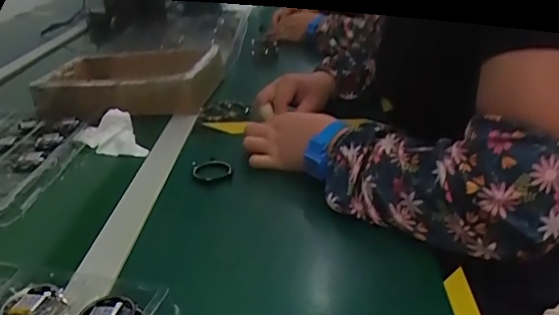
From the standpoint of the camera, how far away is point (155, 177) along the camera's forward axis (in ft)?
2.081

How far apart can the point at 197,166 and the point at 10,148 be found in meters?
0.284

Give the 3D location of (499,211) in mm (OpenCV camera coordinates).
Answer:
(178, 44, 421)

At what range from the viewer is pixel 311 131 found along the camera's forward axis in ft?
1.999

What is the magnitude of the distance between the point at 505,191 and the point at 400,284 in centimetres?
19.2

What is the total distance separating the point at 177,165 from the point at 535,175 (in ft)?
1.328

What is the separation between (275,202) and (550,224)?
274 mm

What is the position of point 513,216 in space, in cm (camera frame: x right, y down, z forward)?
(18.9, 4.8, 42.1)

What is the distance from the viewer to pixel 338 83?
746mm

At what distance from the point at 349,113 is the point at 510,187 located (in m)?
0.375

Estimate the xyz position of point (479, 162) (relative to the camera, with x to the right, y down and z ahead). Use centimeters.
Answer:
(16.5, 0.4, 43.3)

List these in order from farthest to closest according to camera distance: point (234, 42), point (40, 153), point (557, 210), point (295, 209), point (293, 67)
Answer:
point (234, 42) > point (293, 67) > point (40, 153) > point (295, 209) > point (557, 210)

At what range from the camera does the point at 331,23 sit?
100.1 centimetres

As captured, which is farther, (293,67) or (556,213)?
(293,67)

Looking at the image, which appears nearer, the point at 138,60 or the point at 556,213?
the point at 556,213

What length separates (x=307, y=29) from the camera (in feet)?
3.394

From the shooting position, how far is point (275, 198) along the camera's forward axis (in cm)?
58.1

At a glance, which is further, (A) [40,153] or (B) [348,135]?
(A) [40,153]

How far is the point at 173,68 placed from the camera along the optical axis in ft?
2.890

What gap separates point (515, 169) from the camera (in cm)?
41.8

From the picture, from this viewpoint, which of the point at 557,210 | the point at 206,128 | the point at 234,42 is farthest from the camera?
the point at 234,42

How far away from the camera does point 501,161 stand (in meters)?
0.424

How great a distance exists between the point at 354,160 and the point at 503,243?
156mm
